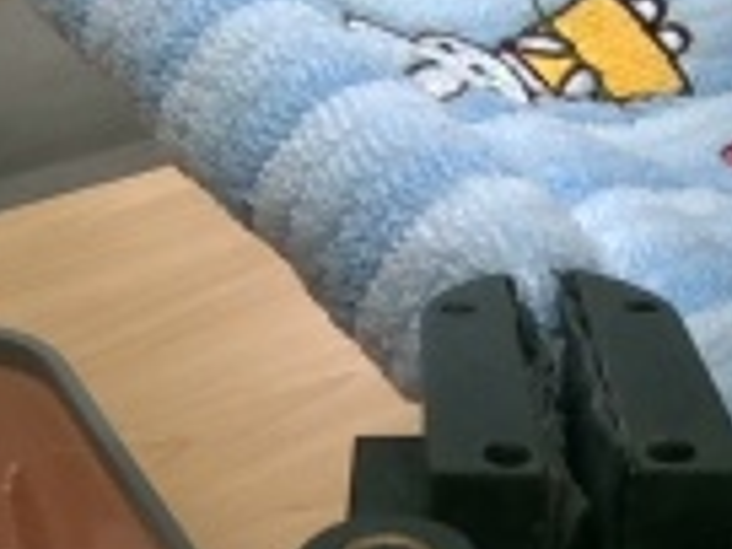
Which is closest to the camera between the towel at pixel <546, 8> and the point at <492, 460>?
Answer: That's the point at <492, 460>.
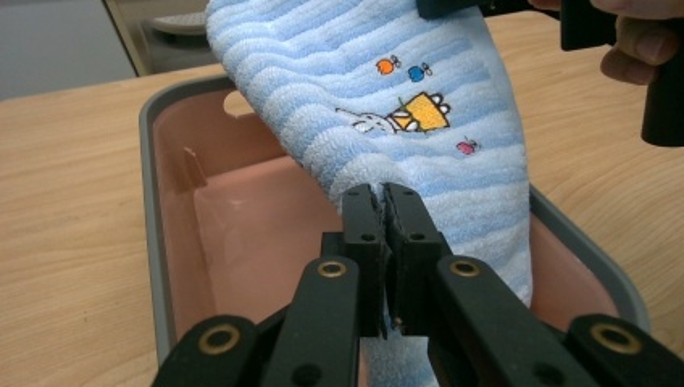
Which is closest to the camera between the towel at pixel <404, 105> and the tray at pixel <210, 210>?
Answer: That's the towel.
